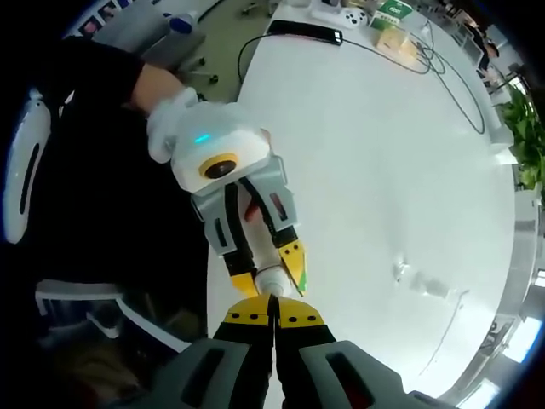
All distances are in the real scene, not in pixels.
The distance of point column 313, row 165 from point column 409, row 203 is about 17.1 centimeters.
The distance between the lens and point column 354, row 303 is 23.2 centimeters.
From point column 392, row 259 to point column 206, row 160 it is 27.8 centimeters.
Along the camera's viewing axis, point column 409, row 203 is 24.1 centimeters out.
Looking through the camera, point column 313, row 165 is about 23.8 centimeters away.
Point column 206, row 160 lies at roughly 9.6 centimeters from the camera.
